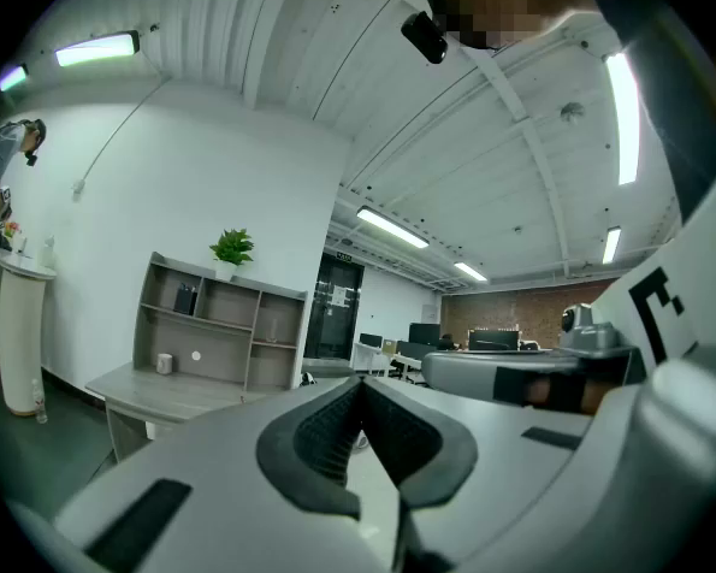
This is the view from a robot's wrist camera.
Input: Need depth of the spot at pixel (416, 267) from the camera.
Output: 441.3 centimetres.
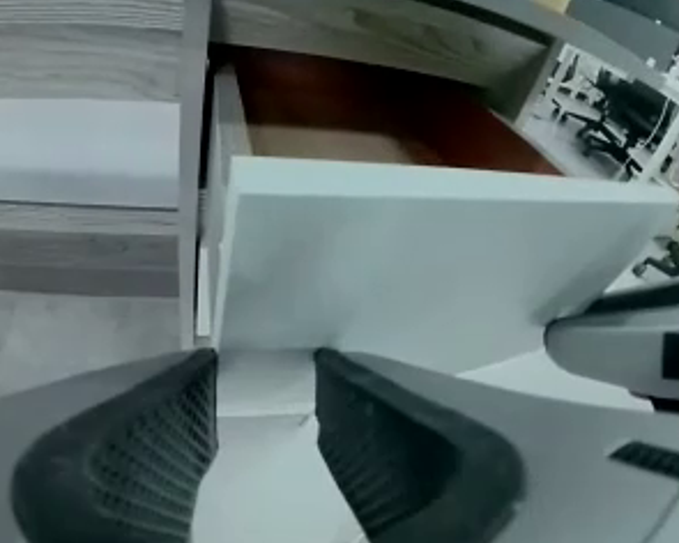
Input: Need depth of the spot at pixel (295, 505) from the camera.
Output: 57.8 centimetres.
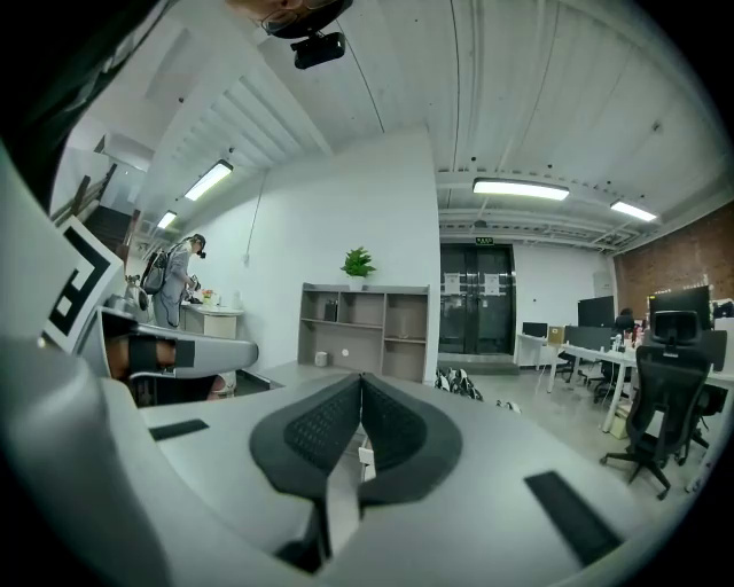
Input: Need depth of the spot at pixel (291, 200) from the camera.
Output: 157.5 centimetres.
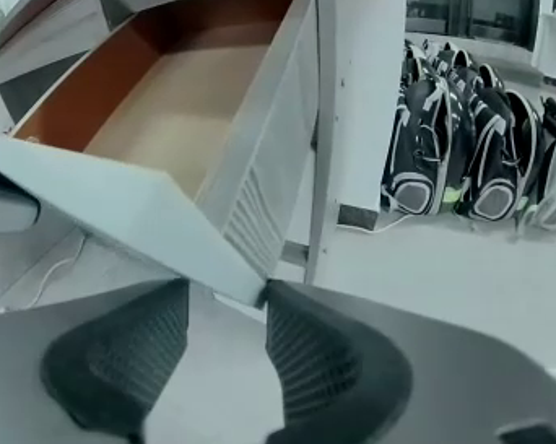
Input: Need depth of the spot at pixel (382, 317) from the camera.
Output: 8.3 centimetres.
